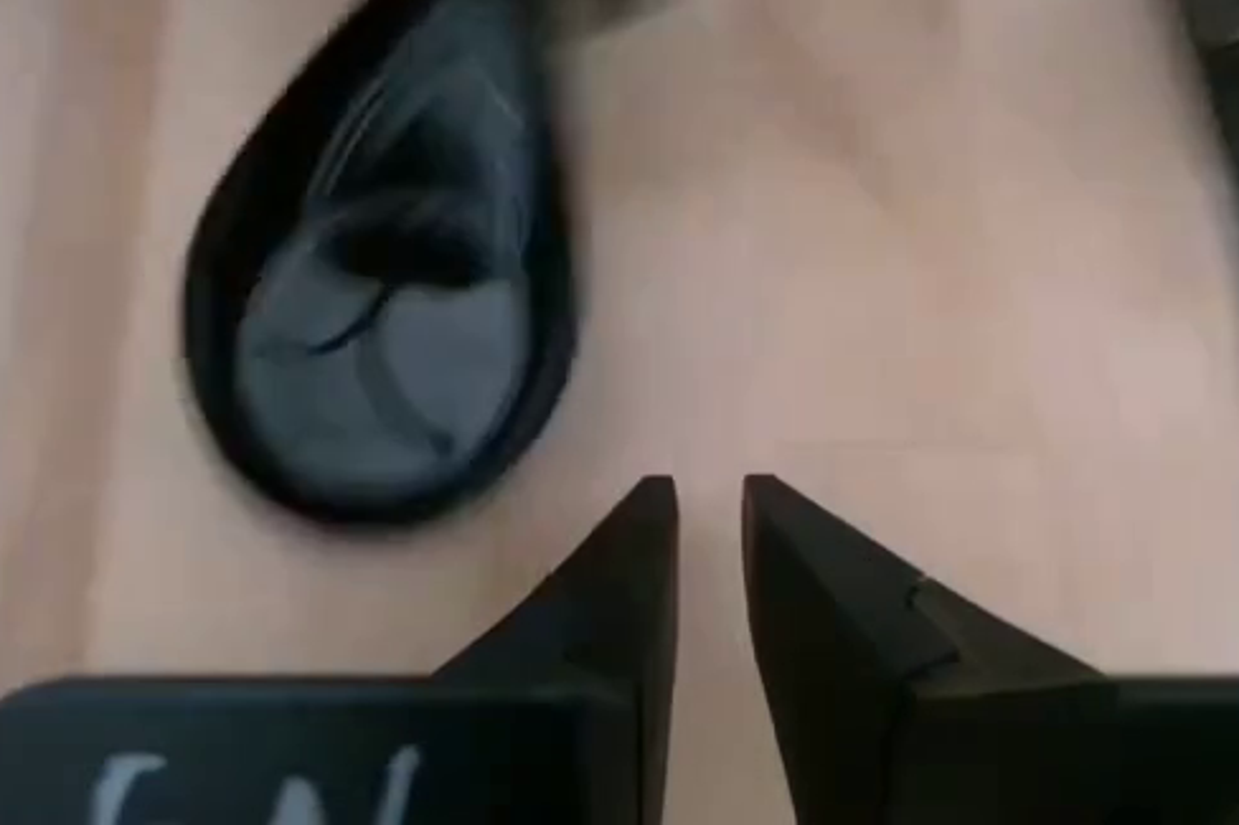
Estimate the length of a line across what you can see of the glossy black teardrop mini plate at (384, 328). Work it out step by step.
True size ~ 5.4 cm
Opposite edges: (195, 233), (568, 211)
Apparent size = sqrt((568 - 195)**2 + (233 - 211)**2) = 374 px
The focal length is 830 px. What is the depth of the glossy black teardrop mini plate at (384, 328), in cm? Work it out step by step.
Distance = focal length * true size / apparent size = 830 * 5.4 / 374 = 12.0 cm
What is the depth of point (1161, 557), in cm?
14.6
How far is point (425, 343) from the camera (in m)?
0.12
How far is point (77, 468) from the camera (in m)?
0.10
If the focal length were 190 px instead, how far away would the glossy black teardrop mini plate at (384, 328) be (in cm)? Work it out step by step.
Distance = focal length * true size / apparent size = 190 * 5.4 / 374 = 2.7 cm
